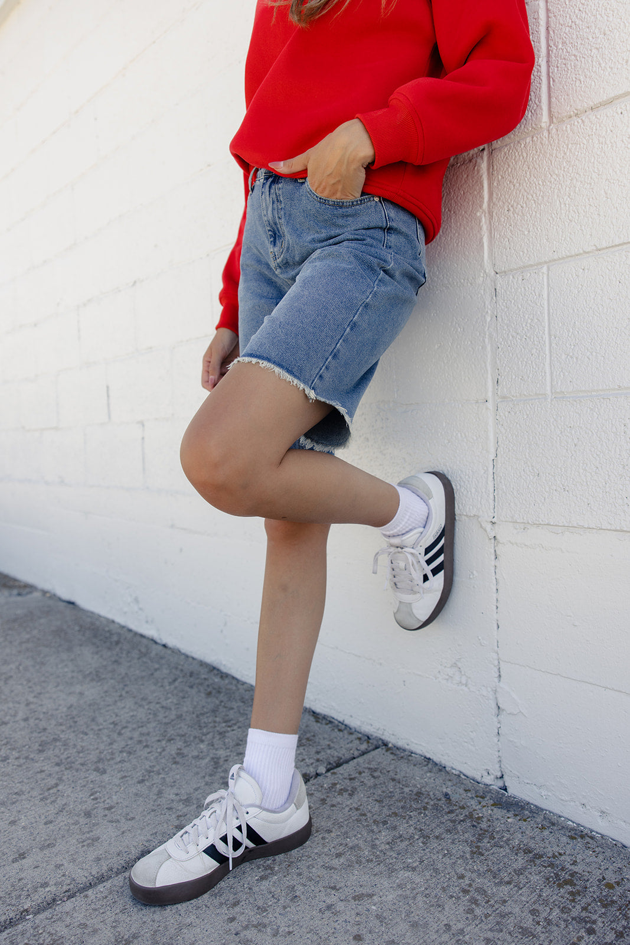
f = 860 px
Input: How much distance lies between the white crew sock at (271, 765) and the white sneaker at (222, 840), point to point? (Unit: inches) Round it.
Output: Close to 4 inches.
Input: How much distance lies between the ribbed cuff at (394, 133) and the spot at pixel (427, 381), point to point? (Unit: inches) Round it.
Output: Close to 16 inches.
Input: How much distance lies between the spot at pixel (527, 226) and the spot at pixel (503, 762), point to point? (Unit: inches) Round it.
Output: Close to 30 inches.
